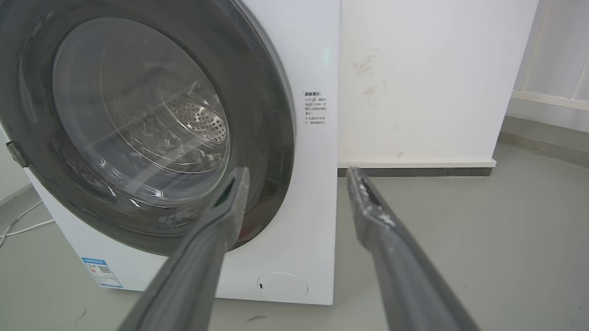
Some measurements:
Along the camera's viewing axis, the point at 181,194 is 45.0 cm out.
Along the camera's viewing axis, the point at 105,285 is 64.7 cm out.
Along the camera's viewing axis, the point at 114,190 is 45.2 cm out.
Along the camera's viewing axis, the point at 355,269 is 69.7 cm out.
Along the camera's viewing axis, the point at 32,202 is 106.3 cm out.
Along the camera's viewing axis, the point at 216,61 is 29.2 cm out.
